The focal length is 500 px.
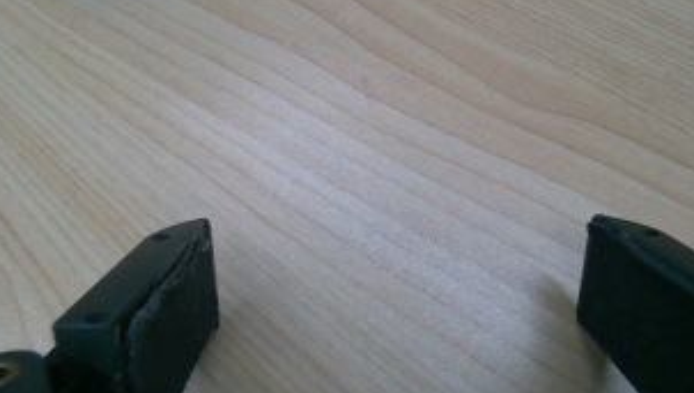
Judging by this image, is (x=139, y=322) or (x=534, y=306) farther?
(x=534, y=306)

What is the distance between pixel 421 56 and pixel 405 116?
22 mm

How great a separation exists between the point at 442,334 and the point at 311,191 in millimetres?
44

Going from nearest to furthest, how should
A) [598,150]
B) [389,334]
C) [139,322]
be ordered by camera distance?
[139,322] < [389,334] < [598,150]

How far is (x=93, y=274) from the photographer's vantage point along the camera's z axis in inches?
4.33

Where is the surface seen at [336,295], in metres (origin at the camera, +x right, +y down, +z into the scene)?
(-0.002, 0.021, 0.106)

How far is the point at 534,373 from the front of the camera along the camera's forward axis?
9.7cm

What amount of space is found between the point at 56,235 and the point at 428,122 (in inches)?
3.65

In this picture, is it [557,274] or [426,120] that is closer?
[557,274]

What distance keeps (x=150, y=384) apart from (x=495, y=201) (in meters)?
0.08

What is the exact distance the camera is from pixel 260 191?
0.392ft

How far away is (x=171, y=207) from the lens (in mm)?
118

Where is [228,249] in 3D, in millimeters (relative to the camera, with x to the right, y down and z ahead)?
(-26, 12, 112)

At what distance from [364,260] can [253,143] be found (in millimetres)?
42

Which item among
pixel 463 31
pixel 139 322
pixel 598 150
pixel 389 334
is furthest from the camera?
pixel 463 31

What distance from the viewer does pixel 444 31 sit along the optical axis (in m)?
0.15

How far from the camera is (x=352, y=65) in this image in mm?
140

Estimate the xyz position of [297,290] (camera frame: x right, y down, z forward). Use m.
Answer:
(-0.010, 0.020, 0.107)

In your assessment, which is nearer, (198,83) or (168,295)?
(168,295)

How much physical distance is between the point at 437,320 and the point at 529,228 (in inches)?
1.23

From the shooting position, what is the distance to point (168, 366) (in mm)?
68

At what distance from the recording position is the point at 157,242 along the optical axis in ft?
0.26

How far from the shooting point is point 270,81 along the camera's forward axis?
0.14 meters
